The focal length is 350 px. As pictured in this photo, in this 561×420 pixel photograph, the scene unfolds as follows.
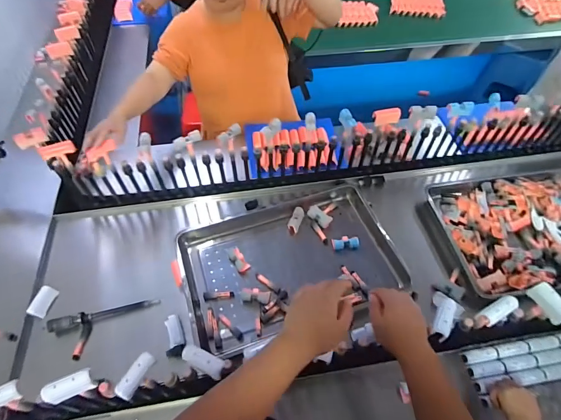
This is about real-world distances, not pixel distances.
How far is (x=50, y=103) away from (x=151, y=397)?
981 millimetres

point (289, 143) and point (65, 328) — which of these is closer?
point (65, 328)

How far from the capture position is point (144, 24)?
75.89 inches

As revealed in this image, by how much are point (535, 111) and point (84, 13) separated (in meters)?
1.82

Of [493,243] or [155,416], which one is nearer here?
[155,416]

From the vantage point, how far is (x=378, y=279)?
988 millimetres

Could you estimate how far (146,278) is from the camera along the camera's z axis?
1363 mm

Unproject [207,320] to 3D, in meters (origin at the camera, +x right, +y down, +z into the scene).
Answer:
(-0.190, 0.289, 0.904)

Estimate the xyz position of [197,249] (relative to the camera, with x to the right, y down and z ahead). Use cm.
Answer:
(-24.7, 11.8, 103.2)

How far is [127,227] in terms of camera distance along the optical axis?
4.062 ft

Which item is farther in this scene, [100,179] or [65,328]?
[100,179]

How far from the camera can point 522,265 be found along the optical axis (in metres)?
1.00

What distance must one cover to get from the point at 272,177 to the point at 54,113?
2.508ft

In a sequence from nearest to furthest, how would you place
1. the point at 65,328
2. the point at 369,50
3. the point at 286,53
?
the point at 65,328 < the point at 286,53 < the point at 369,50

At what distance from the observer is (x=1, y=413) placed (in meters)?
0.63

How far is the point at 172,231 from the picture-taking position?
1215 mm

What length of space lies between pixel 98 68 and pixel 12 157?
546 millimetres

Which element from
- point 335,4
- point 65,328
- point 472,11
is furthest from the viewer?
point 472,11

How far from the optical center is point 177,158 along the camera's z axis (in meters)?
1.03

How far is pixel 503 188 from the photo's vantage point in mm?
1141

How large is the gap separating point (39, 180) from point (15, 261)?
1.362 ft

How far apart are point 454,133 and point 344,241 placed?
21.97 inches

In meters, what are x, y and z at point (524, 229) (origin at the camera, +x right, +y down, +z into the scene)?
(0.774, 0.063, 1.098)
